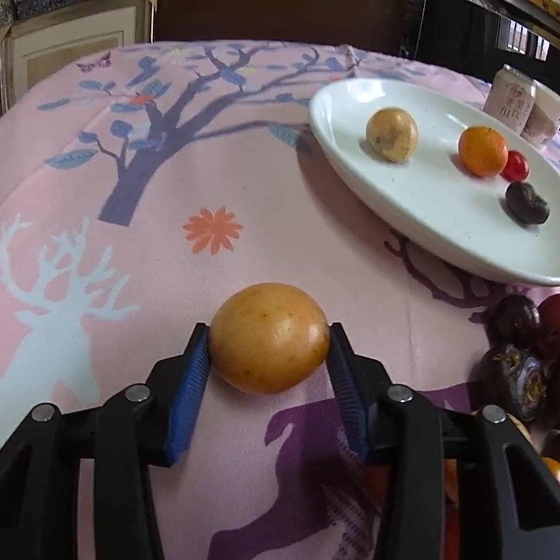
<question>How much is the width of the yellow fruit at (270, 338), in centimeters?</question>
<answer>4.2 centimeters</answer>
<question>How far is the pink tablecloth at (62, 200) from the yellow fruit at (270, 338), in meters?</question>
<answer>0.172 meters</answer>
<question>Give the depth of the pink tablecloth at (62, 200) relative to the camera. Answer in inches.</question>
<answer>7.2 inches</answer>
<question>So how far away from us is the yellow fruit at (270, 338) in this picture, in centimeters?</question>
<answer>10.1 centimeters</answer>
